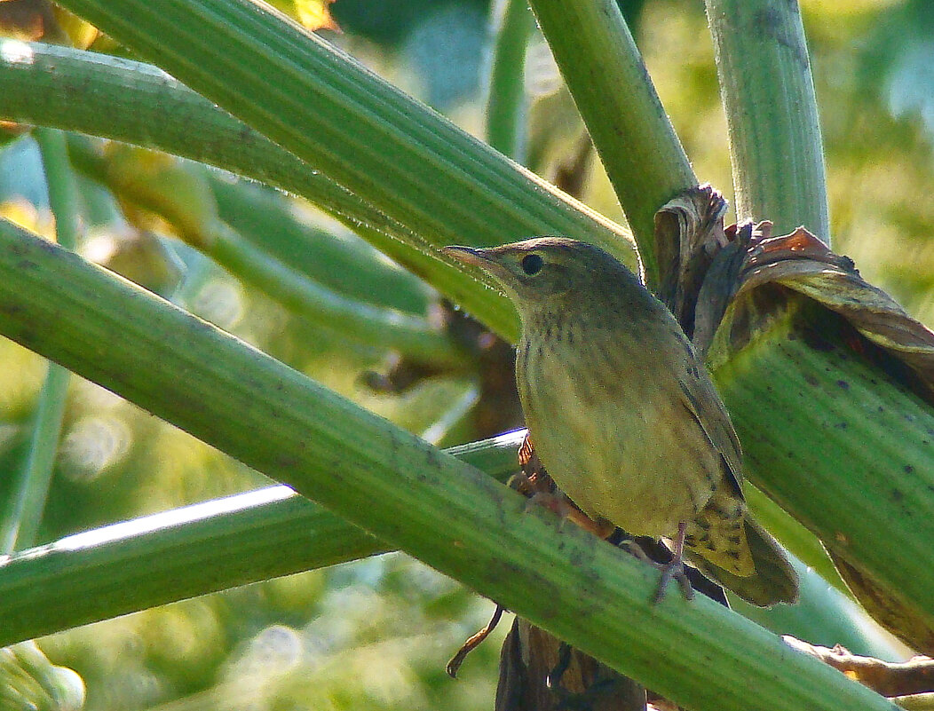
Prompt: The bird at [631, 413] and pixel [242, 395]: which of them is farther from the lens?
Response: The bird at [631, 413].

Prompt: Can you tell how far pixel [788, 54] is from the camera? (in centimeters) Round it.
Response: 38 centimetres.

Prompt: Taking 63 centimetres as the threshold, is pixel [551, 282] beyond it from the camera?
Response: No.

